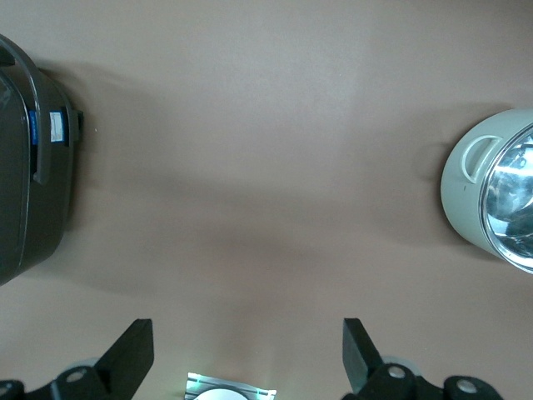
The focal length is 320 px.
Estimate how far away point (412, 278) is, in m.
0.630
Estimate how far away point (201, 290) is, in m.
0.645
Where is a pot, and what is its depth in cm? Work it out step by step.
Location: (474, 201)
Edge pixels: (486, 118), (486, 251)
Size in pixels = 251 - 118 = 133 px
Real size: about 21.5 cm
Distance = focal length * real size / size in pixels = 320 * 21.5 / 133 = 51.7 cm
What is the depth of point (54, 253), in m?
0.633
